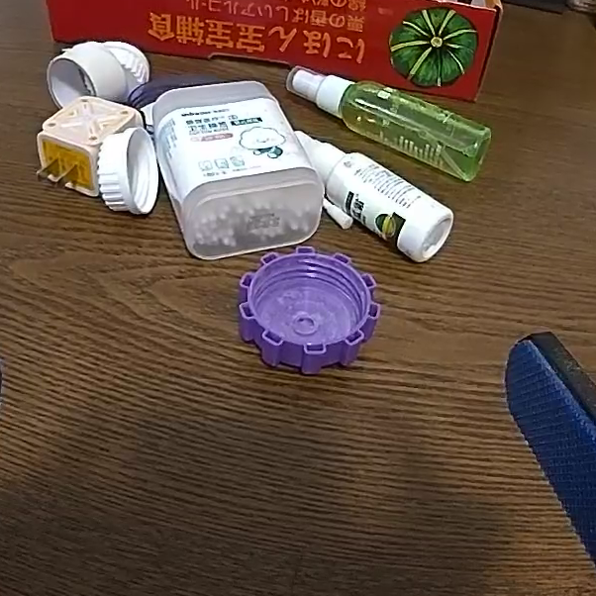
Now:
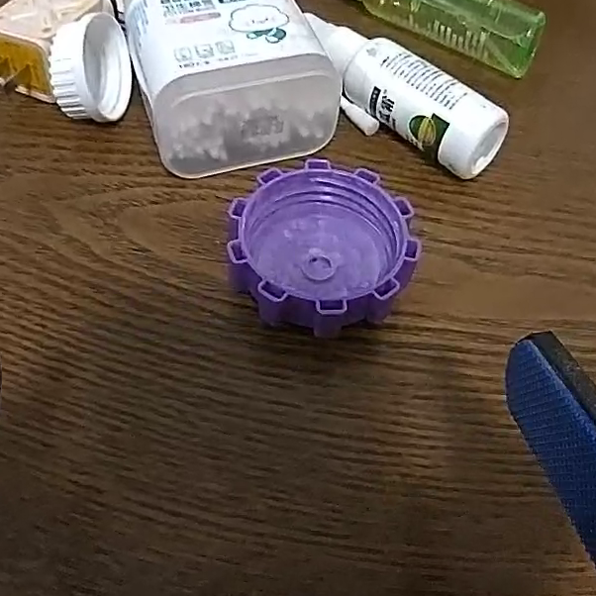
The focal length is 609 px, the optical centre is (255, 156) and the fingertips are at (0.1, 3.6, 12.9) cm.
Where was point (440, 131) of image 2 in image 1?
[398, 226]
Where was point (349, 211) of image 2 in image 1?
[328, 284]
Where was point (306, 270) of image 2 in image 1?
[295, 327]
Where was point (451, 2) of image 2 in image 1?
[415, 120]
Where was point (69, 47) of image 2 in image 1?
[113, 154]
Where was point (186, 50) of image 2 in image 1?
[208, 163]
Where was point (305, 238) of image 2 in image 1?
[294, 304]
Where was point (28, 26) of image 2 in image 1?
[76, 133]
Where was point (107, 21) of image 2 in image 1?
[140, 133]
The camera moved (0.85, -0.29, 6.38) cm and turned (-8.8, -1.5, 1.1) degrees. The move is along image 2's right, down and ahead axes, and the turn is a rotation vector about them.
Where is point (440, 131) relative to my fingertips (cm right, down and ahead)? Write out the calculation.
In image 1: (398, 226)
Lens distortion: small
With the camera's turn undone = (398, 226) rotated by (8.8, 1.5, -1.1) degrees = (415, 129)
Disparity in x = 415 - 440 = -25 px
Pixels from centre = 415 - 255 = 160 px
Depth = (focal length * move right - pixels from centre * move ahead) / disparity = (609 * 0.85 - 160 * 6.38) / (-25) = (517.65 - 1020.8) / (-25) = -503.15 / (-25) = 20.1 cm
Right of the camera: about 6.3 cm
Down from the camera: about -0.9 cm
From the fingertips = (right, down, depth) - fingertips = (6.3, -0.9, 20.1) - (0.1, 3.6, 12.9) = (6.2, -4.5, 7.2) cm
If I closed now, would that point be between the fingertips? no
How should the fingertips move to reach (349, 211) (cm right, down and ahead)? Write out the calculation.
In image 1: (328, 284)
Lens distortion: too large to triangulate
Depth: about 18.0 cm
Right of the camera = (x - centre x) * depth / focal length = (349 - 255) * 18.0 / 609 = 2.8 cm
Down from the camera = (y - centre y) * depth / focal length = (211 - 156) * 18.0 / 609 = 1.6 cm
From the fingertips = (right, down, depth) - fingertips = (2.8, 1.6, 18.0) - (0.1, 3.6, 12.9) = (2.7, -2.0, 5.1) cm
If I closed now, would that point be between the fingertips? no
